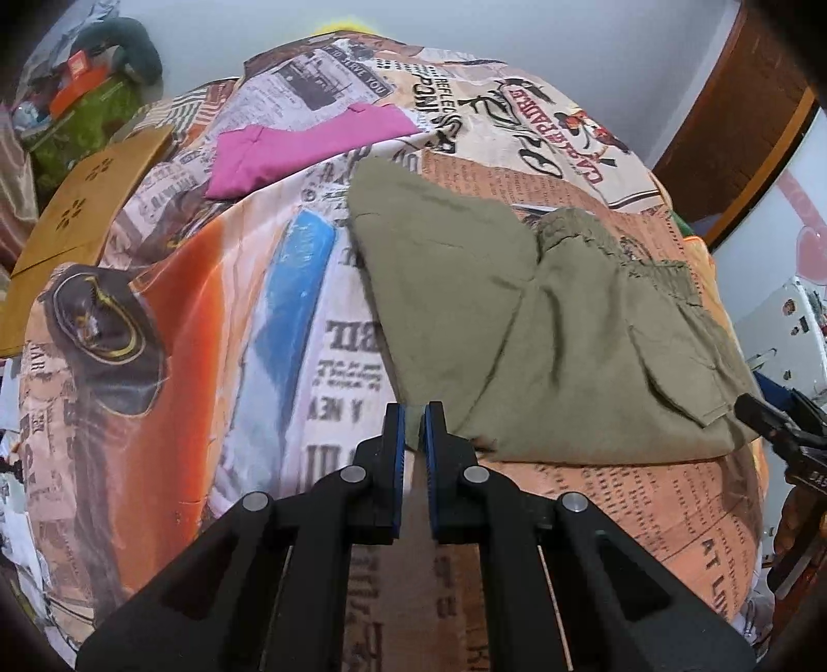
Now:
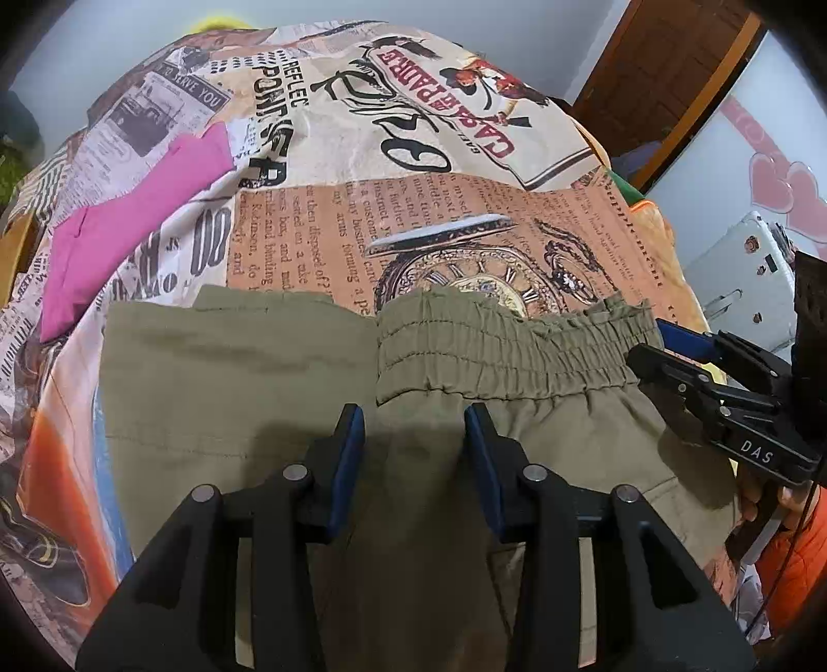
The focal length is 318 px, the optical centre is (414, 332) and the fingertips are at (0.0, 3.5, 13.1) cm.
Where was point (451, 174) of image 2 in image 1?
[563, 181]
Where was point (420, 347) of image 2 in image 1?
[570, 225]
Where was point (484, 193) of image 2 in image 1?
[582, 198]
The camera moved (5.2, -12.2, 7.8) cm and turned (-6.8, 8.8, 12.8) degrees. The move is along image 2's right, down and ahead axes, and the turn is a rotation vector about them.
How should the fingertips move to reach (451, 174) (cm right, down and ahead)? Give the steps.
Match in image 1: (563, 181)
Lens distortion: too large to triangulate
Estimated depth: about 24.8 cm
Right of the camera: about 3.1 cm
Down from the camera: about -13.5 cm
From the fingertips = (right, down, depth) - fingertips = (3.1, -13.5, 24.8) - (0.0, 3.5, 13.1) = (3.1, -17.0, 11.7) cm
Between the fingers? no
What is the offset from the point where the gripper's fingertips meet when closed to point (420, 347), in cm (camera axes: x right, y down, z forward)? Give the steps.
Match in image 1: (570, 225)
Lens distortion: too large to triangulate
Estimated depth: about 12.4 cm
Right of the camera = (x - centre x) * depth / focal length = (420 - 414) * 12.4 / 318 = 0.2 cm
Down from the camera = (y - centre y) * depth / focal length = (347 - 332) * 12.4 / 318 = 0.6 cm
From the fingertips = (right, down, depth) - fingertips = (0.2, 0.6, 12.4) - (0.0, 3.5, 13.1) = (0.2, -2.9, -0.7) cm
Between the fingers? no
